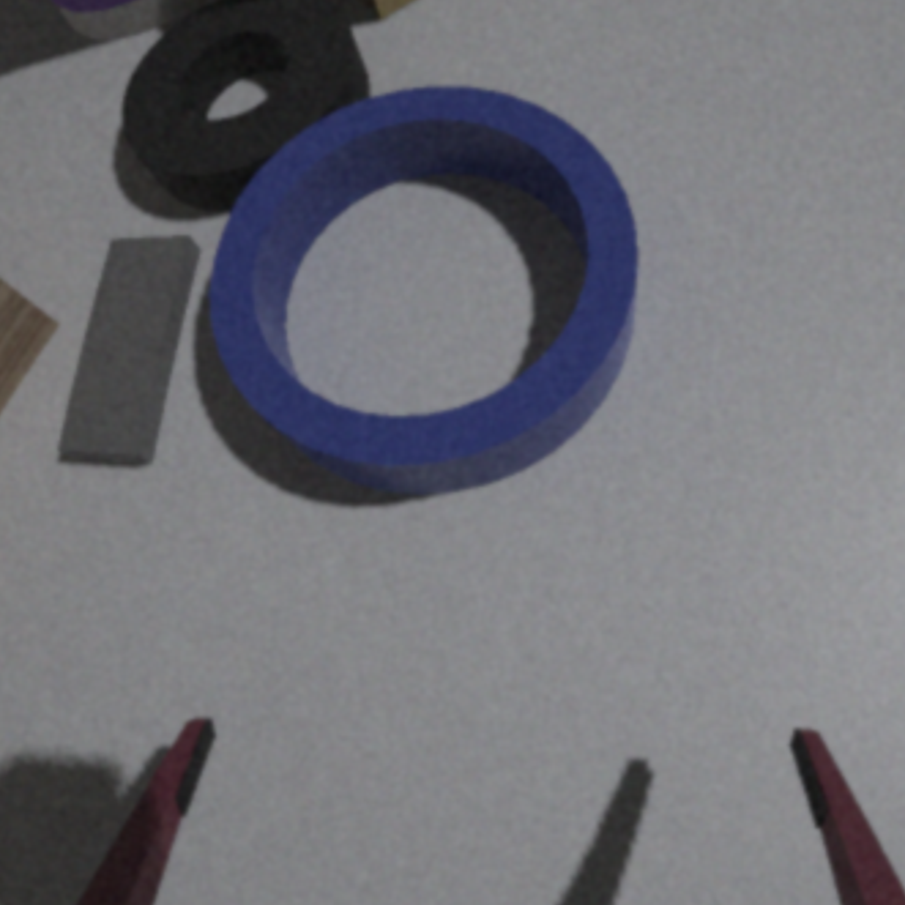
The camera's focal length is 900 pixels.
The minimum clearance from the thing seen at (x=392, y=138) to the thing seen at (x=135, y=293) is 1.8 centimetres.
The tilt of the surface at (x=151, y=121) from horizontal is 0°.
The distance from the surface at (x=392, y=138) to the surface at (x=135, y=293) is 7.8 centimetres.
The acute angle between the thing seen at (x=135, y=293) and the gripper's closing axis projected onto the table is 85°.
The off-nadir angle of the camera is 19°.
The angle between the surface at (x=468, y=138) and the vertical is 0°.
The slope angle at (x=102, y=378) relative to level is 0°.
